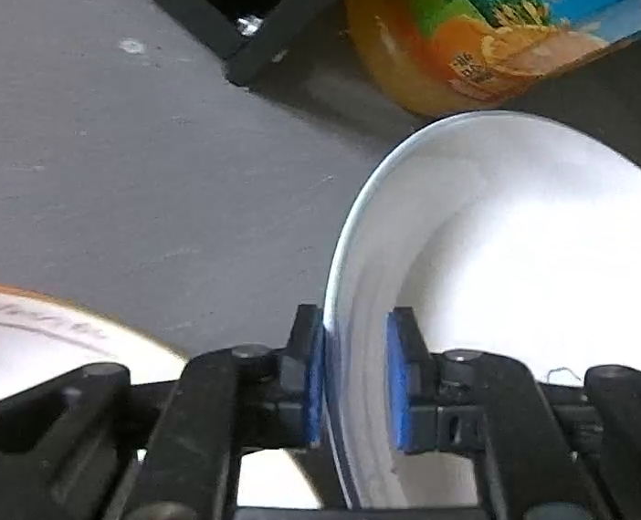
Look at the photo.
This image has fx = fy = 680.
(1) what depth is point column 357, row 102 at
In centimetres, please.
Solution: Approx. 25.2 cm.
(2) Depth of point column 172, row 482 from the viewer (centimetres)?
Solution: Approx. 7.1 cm.
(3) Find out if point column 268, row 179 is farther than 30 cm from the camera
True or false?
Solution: False.
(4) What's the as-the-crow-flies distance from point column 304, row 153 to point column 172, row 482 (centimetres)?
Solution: Approx. 18.0 cm.
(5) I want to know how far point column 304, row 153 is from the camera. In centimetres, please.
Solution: Approx. 24.0 cm.
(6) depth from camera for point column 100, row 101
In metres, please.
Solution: Approx. 0.205 m.
